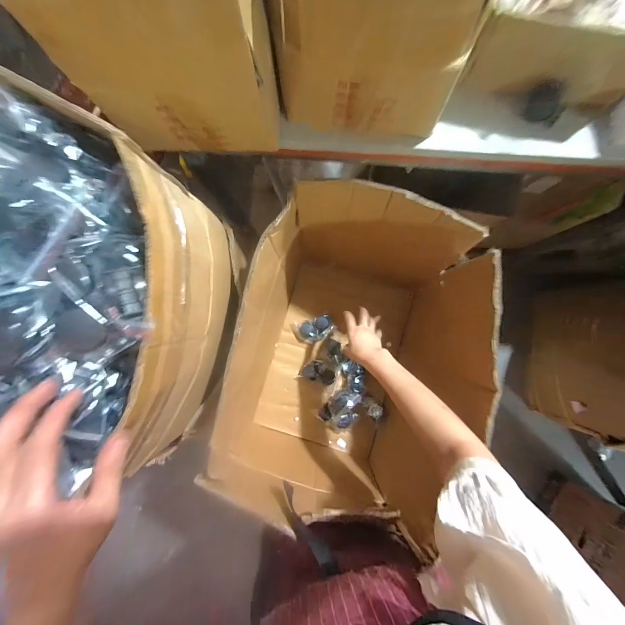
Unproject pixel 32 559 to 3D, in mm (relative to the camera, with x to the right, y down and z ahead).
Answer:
(-213, 188, 215)

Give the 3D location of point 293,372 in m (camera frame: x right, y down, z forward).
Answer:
(-0.057, 0.184, 0.864)

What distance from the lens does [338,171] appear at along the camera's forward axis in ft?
2.543

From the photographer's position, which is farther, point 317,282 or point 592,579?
point 317,282

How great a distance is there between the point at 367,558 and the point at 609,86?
797mm

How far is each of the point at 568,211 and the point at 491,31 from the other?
2.956 feet

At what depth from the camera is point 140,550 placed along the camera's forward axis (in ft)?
4.173

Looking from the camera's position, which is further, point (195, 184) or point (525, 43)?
point (195, 184)

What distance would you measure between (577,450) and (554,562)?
4.817 ft

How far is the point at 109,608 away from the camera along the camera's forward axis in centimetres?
117.9

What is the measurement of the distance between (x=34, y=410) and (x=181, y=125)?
0.400 metres

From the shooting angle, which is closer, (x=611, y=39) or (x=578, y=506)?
(x=611, y=39)

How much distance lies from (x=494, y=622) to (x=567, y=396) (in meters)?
1.170

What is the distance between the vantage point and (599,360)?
3.065ft

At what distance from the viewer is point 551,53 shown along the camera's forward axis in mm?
402

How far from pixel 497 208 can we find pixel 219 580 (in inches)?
75.11

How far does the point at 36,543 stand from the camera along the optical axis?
0.691 feet

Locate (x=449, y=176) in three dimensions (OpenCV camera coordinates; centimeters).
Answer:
(37.0, -36.6, 76.1)

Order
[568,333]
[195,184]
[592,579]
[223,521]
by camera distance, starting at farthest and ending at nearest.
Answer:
[223,521] > [568,333] > [195,184] > [592,579]

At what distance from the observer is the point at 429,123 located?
0.440m

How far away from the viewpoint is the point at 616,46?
0.376 m

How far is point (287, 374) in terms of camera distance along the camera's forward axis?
862mm

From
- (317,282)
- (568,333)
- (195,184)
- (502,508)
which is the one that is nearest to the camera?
(502,508)
